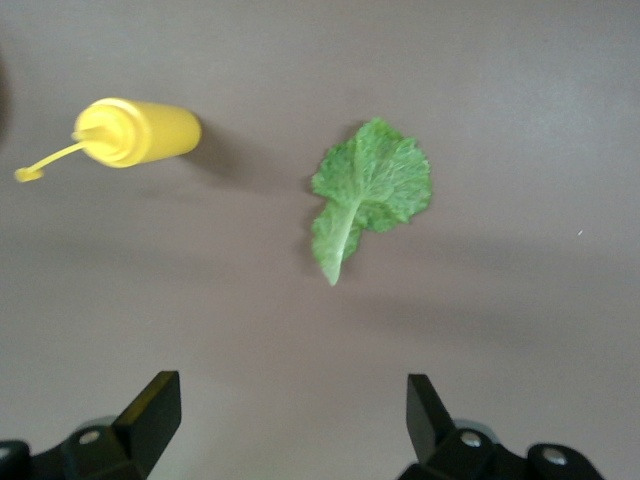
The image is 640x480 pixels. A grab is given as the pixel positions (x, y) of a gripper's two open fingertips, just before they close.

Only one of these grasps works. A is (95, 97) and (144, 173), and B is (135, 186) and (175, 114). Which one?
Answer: A

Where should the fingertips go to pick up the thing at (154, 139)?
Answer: [[93, 89], [121, 180]]

